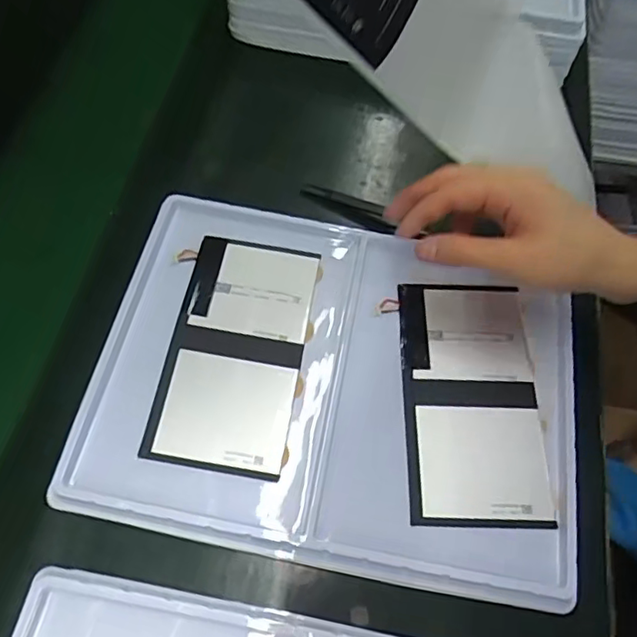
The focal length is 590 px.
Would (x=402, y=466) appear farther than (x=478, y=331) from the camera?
No

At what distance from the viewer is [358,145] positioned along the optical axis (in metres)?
0.53

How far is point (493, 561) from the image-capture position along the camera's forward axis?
1.169 ft

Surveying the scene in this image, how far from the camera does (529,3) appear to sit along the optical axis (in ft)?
1.76

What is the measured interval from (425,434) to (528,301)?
0.15m

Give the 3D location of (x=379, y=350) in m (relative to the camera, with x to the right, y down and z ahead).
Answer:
(0.044, 0.023, 0.420)

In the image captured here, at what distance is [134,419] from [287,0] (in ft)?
0.86

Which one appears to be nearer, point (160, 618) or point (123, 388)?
point (160, 618)

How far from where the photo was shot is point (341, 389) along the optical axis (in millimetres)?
407

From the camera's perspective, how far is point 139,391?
393 mm

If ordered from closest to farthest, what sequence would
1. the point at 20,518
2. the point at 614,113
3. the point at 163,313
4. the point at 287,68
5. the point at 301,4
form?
the point at 301,4
the point at 20,518
the point at 163,313
the point at 287,68
the point at 614,113

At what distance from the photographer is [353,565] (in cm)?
35.0

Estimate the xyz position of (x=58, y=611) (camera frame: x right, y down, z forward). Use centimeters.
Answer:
(-14.3, 16.1, 32.3)

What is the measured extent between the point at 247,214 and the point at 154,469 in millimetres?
202

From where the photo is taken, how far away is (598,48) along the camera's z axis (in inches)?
28.21

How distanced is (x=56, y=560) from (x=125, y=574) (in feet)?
0.14

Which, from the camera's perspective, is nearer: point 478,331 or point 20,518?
point 20,518

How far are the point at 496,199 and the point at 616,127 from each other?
54.6 centimetres

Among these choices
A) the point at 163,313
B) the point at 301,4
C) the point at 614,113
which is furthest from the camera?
the point at 614,113

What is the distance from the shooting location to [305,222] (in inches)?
17.95

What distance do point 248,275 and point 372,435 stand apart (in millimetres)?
148

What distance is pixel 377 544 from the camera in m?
0.35

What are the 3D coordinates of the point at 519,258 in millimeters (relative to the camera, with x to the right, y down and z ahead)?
(125, -38, 367)
